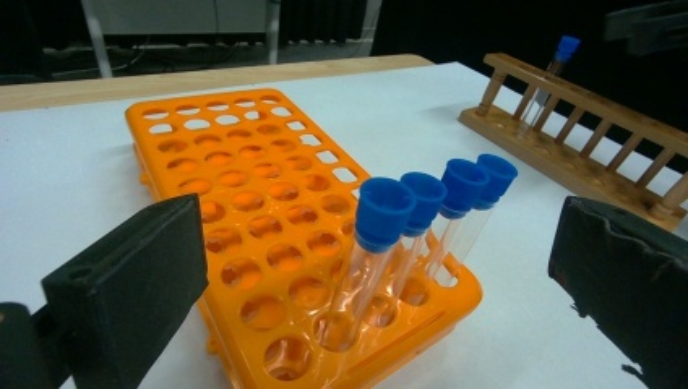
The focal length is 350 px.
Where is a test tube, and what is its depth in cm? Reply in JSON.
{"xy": [385, 198], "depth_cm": 10.5}
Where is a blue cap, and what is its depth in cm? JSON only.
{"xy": [425, 187], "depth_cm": 12.3}
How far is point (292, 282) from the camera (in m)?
0.164
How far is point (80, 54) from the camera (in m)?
1.707
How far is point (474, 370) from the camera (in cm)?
19.8
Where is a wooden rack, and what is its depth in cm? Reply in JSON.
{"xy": [591, 179], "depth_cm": 36.3}
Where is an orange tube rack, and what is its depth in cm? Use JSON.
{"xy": [231, 146], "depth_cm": 23.7}
